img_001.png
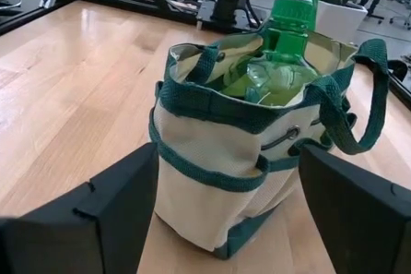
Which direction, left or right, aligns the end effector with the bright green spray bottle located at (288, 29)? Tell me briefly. Right!
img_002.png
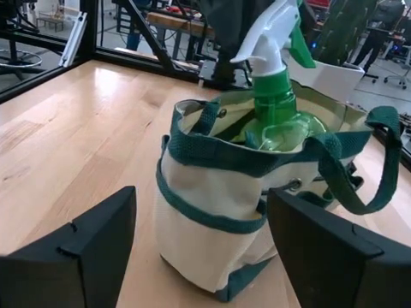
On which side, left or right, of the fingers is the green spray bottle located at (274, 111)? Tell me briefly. Right.
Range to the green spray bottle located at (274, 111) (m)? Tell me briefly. That's 0.195 m.
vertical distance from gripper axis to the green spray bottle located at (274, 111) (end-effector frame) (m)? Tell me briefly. Jog 0.014 m up.
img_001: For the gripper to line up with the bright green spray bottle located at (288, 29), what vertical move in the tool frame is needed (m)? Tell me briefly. Estimate: 0.033 m up.
